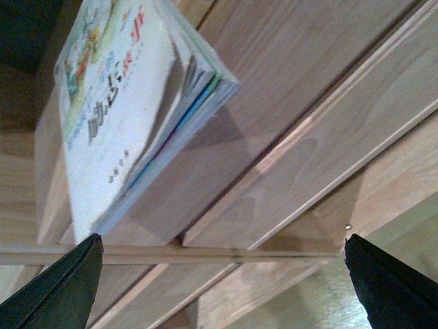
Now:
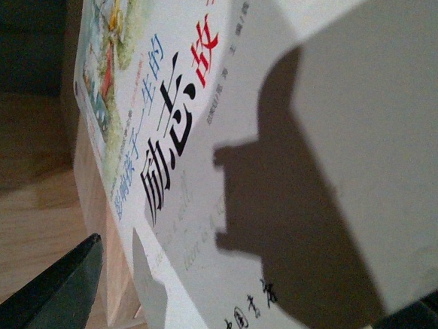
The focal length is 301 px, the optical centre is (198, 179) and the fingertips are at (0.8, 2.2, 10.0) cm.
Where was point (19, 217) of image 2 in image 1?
out of view
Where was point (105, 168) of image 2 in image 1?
[67, 121]
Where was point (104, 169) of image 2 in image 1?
[66, 121]
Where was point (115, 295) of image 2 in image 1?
[50, 216]
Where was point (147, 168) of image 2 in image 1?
[92, 116]
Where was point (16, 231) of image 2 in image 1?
out of view
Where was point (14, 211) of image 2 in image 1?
out of view
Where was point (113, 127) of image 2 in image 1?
[78, 96]
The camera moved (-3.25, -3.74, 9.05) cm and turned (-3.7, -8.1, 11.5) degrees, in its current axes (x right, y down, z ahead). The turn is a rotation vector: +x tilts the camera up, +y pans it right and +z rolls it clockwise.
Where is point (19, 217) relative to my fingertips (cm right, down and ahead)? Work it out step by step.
Match in image 1: out of view, so can't triangulate
Depth by eye ~ 24.5 cm
Right of the camera ~ -14.7 cm
Down from the camera ~ 3.2 cm
Offset = (right, down, depth) - fingertips = (-14.7, 3.2, 24.5) - (0.8, 2.2, 10.0) = (-15.5, 1.0, 14.5) cm
Between the fingers? no
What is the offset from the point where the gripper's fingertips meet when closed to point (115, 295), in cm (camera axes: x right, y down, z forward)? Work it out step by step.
Match in image 1: (50, 216)
Lens distortion: small
Corrected for the turn = (50, 216) rotated by (3.7, 8.1, -11.5) degrees = (108, 218)
Parallax in y = 218 - 295 = -77 px
Pixels from centre = 218 - 179 = 39 px
Depth = (focal length * move down - pixels from centre * move ahead) / parallax = (301 * (-3.74) - 39 * 9.05) / (-77) = (-1125.74 - 352.95) / (-77) = -1478.69 / (-77) = 19.2 cm
Right of the camera = (x - centre x) * depth / focal length = (115 - 198) * 19.2 / 301 = -5.3 cm
Down from the camera = (y - centre y) * depth / focal length = (295 - 179) * 19.2 / 301 = 7.4 cm
Offset = (right, down, depth) - fingertips = (-5.3, 7.4, 19.2) - (0.8, 2.2, 10.0) = (-6.1, 5.2, 9.2) cm
Between the fingers? no
